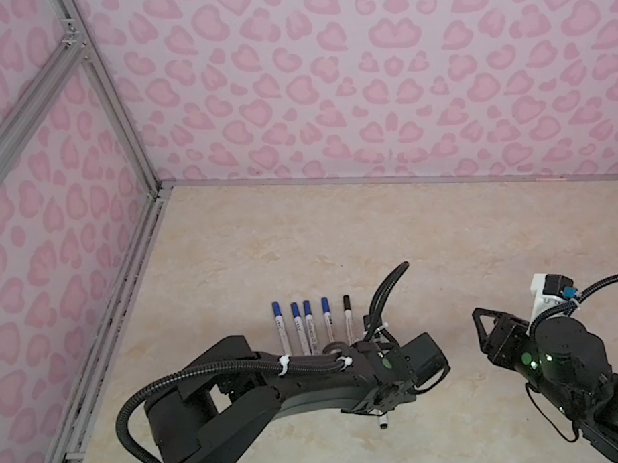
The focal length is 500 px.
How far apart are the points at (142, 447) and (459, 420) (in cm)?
55.3
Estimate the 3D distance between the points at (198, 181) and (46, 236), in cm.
41.9
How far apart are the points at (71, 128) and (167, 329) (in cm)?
42.7
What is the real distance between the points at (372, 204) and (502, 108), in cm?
36.6
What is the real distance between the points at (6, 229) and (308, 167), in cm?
63.3
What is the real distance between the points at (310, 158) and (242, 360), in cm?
76.6
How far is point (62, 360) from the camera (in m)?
0.929
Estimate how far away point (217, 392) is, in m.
0.521
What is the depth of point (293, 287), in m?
1.046
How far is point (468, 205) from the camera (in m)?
1.196
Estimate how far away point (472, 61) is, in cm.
103.1
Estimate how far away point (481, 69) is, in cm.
104.3
